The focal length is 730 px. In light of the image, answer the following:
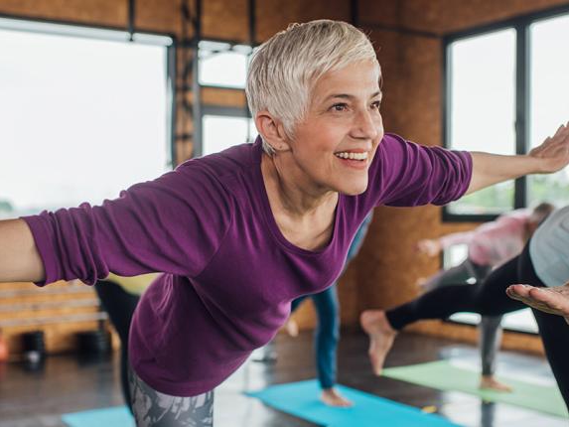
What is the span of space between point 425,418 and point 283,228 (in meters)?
2.62

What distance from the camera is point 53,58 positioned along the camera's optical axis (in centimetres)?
602

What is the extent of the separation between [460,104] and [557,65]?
3.39 ft

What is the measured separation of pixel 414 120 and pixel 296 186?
5.64m

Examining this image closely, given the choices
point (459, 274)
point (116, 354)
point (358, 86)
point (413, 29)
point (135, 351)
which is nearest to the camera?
point (358, 86)

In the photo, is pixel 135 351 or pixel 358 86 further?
pixel 135 351

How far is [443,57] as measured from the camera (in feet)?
21.6

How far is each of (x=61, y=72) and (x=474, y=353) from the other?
3999 mm

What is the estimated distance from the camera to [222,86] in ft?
21.7

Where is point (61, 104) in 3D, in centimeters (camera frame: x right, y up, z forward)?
(-182, 89, 603)

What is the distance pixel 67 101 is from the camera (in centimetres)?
605

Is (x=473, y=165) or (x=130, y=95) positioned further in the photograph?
(x=130, y=95)

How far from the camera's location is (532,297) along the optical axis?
3.66 feet

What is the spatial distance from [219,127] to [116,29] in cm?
121

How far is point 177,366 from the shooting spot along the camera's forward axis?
1.65 metres

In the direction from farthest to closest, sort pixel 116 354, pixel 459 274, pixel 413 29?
pixel 413 29
pixel 116 354
pixel 459 274

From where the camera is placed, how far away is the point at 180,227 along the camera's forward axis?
4.22 feet

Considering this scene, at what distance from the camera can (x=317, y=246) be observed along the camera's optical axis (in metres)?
1.51

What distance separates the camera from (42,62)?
235 inches

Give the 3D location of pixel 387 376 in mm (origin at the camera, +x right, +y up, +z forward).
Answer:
(674, -1065, 4781)

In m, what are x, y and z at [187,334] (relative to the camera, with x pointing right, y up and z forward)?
(-0.21, -0.26, 1.59)

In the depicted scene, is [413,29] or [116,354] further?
[413,29]

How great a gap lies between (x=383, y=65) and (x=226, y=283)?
597cm
